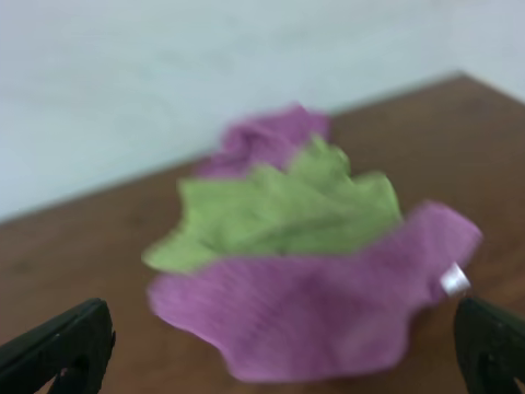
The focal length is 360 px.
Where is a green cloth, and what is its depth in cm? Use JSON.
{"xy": [306, 211], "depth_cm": 34.2}
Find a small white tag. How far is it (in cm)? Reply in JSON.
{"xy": [454, 280], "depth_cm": 30.3}
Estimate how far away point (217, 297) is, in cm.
30.2
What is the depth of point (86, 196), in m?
0.486
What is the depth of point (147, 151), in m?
0.478
